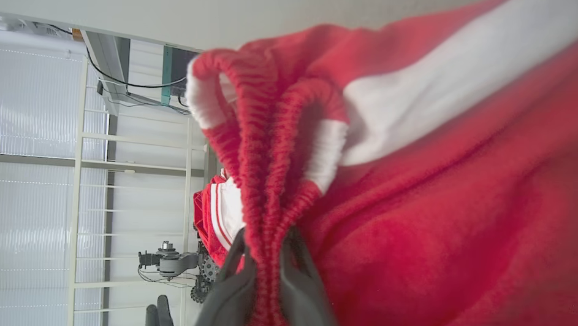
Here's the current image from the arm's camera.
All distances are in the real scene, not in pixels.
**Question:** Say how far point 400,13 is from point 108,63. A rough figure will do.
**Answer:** 1251 mm

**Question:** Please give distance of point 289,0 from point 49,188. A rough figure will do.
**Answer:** 1563 mm

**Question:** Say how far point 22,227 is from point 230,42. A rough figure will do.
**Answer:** 1606 mm

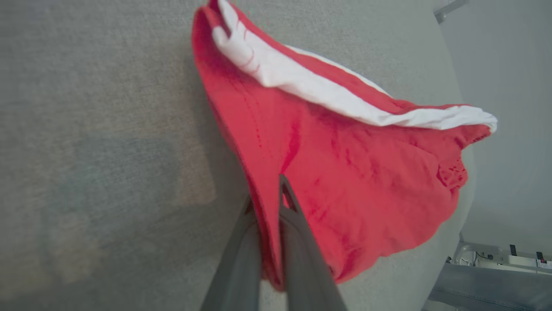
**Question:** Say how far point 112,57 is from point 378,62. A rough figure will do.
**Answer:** 283 mm

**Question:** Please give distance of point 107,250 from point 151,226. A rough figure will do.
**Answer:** 20 mm

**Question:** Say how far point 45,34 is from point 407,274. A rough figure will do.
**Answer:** 376 mm

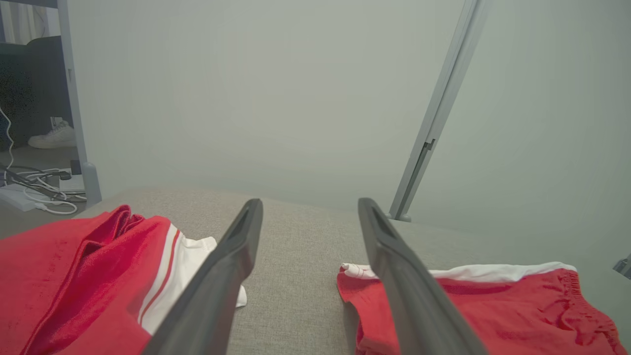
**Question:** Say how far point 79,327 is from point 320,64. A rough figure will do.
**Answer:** 622 mm

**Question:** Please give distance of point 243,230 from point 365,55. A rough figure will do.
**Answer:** 633 mm

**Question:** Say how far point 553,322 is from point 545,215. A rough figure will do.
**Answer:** 790 mm

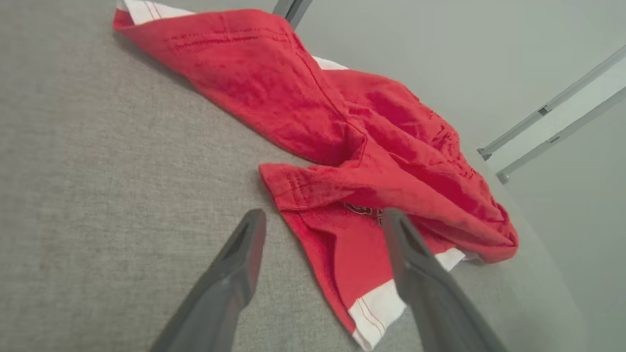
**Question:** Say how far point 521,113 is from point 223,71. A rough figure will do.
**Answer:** 1260 mm

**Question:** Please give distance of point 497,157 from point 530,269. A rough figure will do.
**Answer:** 974 mm

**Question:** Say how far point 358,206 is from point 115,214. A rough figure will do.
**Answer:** 142 mm

